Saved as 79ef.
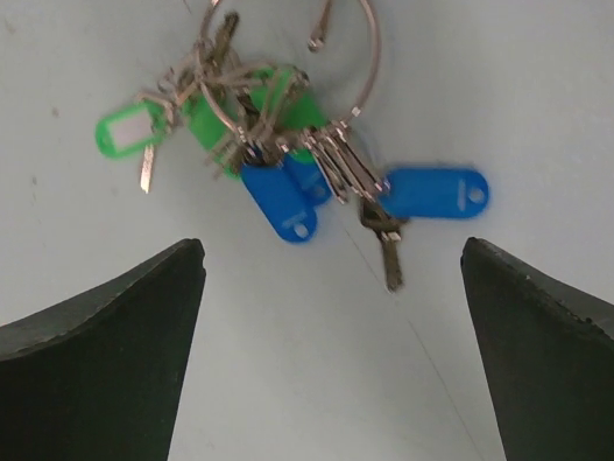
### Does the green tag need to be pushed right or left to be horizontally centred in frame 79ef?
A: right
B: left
A

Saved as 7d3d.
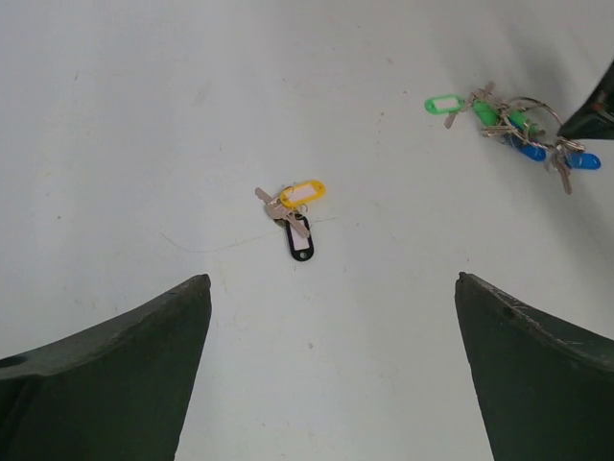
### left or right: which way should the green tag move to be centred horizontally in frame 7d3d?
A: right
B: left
B

